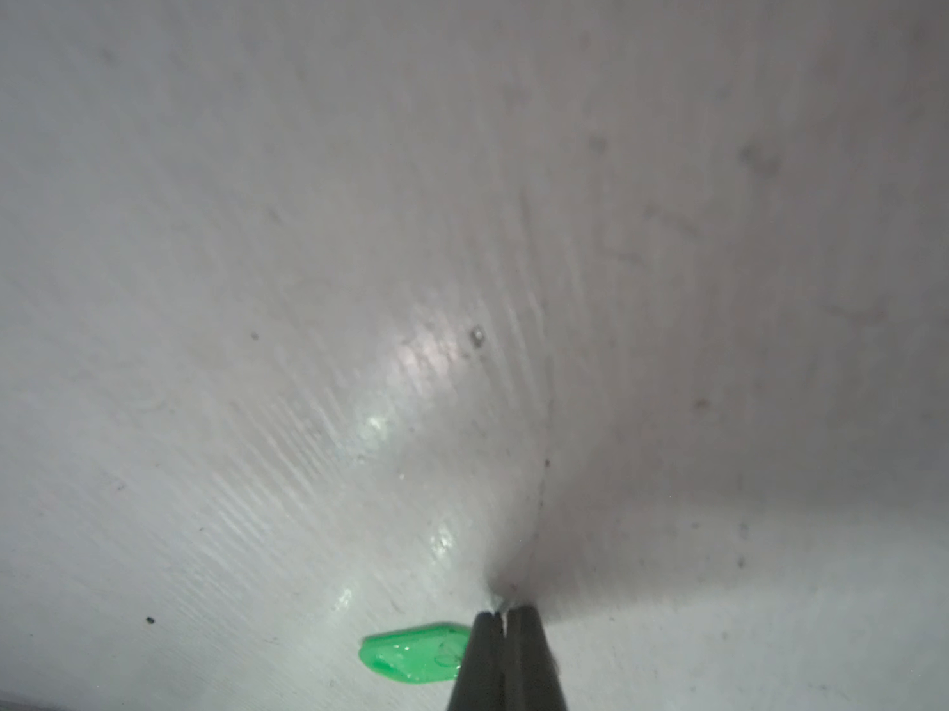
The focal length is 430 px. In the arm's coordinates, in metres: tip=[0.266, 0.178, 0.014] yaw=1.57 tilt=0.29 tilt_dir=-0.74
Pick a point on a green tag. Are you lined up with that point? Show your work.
Green tag: at (420, 654)
Where the gripper would land: (488, 612)
Error right in the picture ≈ -0.018 m
Error up in the picture ≈ -0.028 m
Picture right, in the arm's axes = (cos(yaw), sin(yaw)) = (cos(1.57), sin(1.57)) = (0.001, 1.000)
Picture up, in the arm's axes = (-sin(yaw), cos(yaw)) = (-1.000, 0.001)
Move = error right · picture right + error up · picture up = -0.018 · (0.001, 1.000) + (-0.028) · (-1.000, 0.001) = (0.028, -0.018) m
Goal = tip + move = (0.266, 0.178) + (0.028, -0.018) = (0.294, 0.160) m
Length of the move = √(0.028² + (-0.018)²) = 0.033 m
Lined up (within 0.02 m)? 0.033 ≥ 0.02, so no
